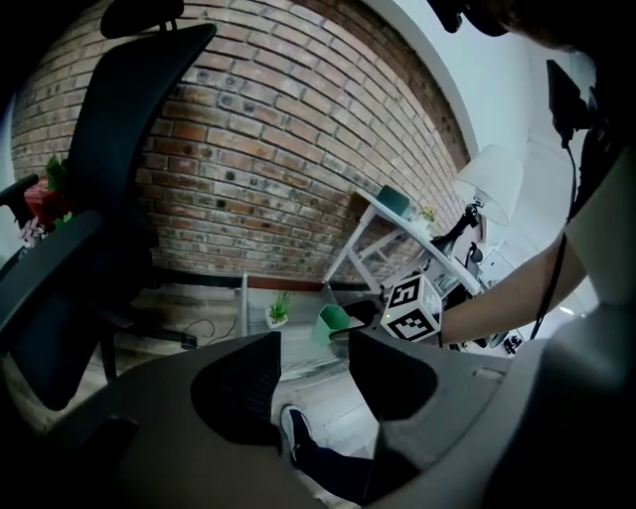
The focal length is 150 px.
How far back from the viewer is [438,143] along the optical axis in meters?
0.607

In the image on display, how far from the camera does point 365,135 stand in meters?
0.510

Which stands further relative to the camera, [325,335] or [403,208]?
[403,208]

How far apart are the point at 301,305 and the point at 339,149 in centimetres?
62.8

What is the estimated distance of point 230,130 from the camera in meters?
0.364

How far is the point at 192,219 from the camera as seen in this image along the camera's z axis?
50.3 cm

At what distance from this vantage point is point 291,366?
1.188 feet

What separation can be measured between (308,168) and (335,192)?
6.68 inches

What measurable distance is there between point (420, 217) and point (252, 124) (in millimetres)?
973

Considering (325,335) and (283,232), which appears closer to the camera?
(325,335)

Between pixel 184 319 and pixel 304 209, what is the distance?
78.4 cm

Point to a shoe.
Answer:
[296, 437]

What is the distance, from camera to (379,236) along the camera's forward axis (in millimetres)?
970

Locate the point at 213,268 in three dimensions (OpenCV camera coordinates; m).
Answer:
(-0.545, 0.065, 0.700)

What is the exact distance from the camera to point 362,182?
658 mm

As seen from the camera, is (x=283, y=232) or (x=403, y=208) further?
(x=283, y=232)

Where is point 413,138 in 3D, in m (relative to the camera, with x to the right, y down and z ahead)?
(0.486, -0.592, 0.562)

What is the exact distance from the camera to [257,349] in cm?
6.8
